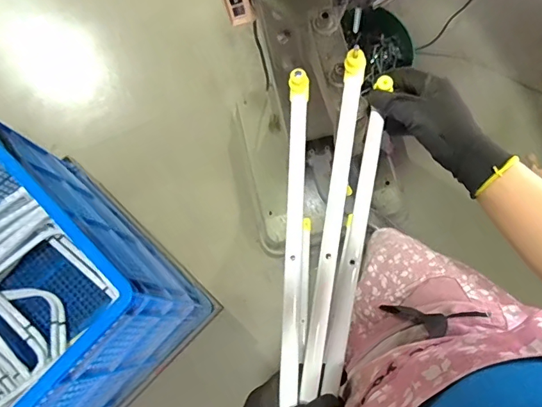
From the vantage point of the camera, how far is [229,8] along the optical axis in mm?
756

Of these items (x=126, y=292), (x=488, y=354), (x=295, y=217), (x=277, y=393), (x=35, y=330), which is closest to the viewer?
(x=488, y=354)

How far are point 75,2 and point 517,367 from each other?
2.258 m

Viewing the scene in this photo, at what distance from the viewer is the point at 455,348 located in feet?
0.815

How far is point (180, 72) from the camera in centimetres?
168.7

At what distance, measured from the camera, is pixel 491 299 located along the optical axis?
1.856 ft

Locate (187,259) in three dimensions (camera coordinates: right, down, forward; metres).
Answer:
(-0.266, 0.184, 1.488)

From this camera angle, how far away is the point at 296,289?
0.415 meters

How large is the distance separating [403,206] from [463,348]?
4.024ft

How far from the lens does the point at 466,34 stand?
5.430ft

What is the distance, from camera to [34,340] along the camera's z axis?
4.185ft

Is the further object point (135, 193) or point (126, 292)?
point (135, 193)

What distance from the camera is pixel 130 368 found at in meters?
1.130

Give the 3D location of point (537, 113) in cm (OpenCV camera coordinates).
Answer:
(94.2, -31.8, 147.8)

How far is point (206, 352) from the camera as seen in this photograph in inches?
55.09

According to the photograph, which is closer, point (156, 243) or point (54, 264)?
point (54, 264)

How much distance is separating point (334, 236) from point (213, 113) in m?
1.307

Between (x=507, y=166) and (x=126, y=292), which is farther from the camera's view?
(x=126, y=292)

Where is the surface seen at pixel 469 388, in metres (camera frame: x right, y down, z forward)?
(0.099, 0.093, 0.207)

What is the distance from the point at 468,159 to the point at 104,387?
99.3 centimetres

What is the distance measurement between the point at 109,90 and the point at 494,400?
167.3cm

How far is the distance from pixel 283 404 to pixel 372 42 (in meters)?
0.538

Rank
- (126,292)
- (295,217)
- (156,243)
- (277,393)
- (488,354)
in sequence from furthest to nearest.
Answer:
1. (156,243)
2. (126,292)
3. (295,217)
4. (277,393)
5. (488,354)
